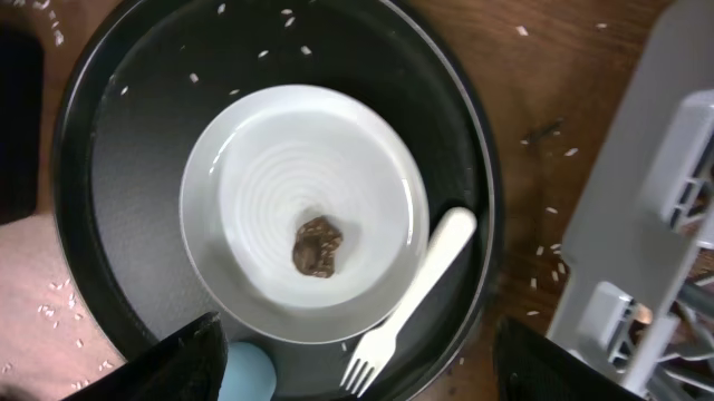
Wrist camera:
Looking at the image, does the loose rice grains sit to the right of the end effector? Return JSON.
=> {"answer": false}
Looking at this frame, should the TCP go left to align with the white fork? Return JSON.
=> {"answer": false}
I wonder which is closer to the gripper fingertips, the light blue cup or the round black tray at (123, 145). Return JSON.
=> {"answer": "light blue cup"}
Does the brown food scrap appear on the left or right relative to the tool tip? Return JSON.
=> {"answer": "left"}
How far is it, along the gripper's heading, from the fingertips to the loose rice grains (mm)? Return JSON.
=> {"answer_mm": 204}
What lateral offset separates the white plate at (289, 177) from the gripper's fingertips (mm)? Return JSON. Use signs: + is right.
=> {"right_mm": -50}
